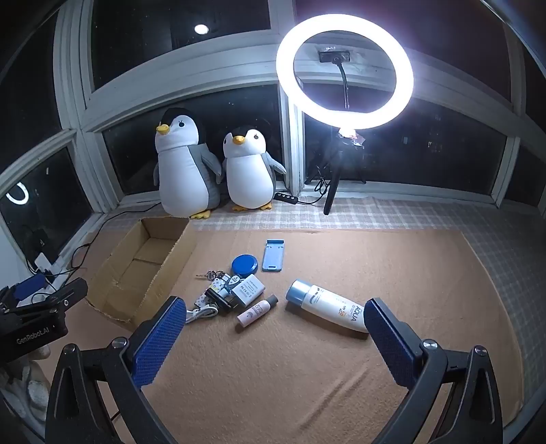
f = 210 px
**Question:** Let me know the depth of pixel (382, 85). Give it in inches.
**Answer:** It's about 14.2 in away.

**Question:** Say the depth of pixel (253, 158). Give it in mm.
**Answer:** Estimated at 466 mm.

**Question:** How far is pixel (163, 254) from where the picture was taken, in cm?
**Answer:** Close to 43.1 cm.

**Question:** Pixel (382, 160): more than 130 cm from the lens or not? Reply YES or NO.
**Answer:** NO

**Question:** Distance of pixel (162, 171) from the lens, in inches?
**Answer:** Roughly 18.8 in from the viewpoint.

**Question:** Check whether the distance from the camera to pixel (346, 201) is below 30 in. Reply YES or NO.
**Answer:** YES

